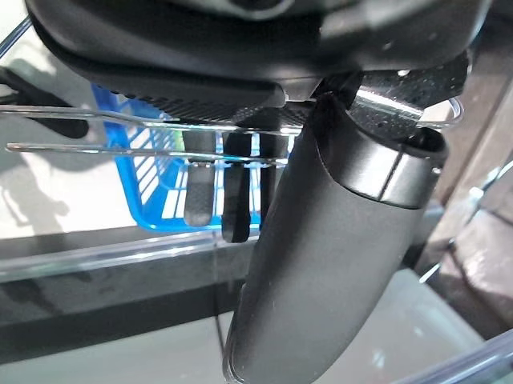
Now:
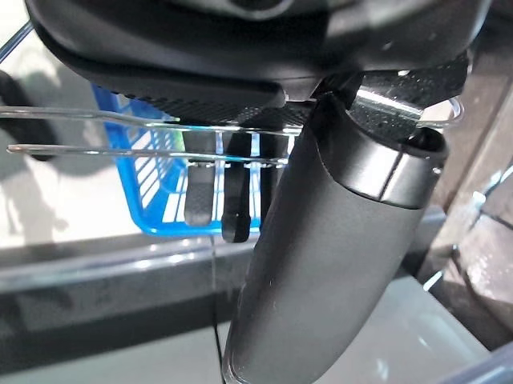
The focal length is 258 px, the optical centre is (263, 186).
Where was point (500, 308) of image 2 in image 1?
[495, 299]
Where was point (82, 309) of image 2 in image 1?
[84, 299]
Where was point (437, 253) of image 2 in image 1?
[434, 246]
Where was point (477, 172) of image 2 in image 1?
[475, 167]
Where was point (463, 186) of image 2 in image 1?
[461, 181]
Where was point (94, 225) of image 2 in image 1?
[96, 216]
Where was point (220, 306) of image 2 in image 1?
[222, 296]
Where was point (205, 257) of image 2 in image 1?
[207, 248]
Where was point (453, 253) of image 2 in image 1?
[450, 247]
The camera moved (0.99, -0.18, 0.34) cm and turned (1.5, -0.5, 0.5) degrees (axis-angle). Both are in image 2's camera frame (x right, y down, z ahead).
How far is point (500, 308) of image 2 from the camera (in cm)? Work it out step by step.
Same point in image 1: (495, 299)
Lens distortion: small
With the camera's turn undone = (495, 299) rotated by (-1.5, 0.5, -0.5) degrees = (503, 306)
Parallax in x = 503 − 500 = 3 px, too small to triangulate
Depth ≈ 94.6 cm
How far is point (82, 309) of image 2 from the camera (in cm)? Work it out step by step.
Same point in image 1: (84, 299)
Lens distortion: small
With the camera's turn undone = (84, 299) rotated by (-1.5, 0.5, -0.5) degrees = (86, 308)
Parallax in x = 86 − 82 = 4 px, too small to triangulate
Depth ≈ 61.9 cm
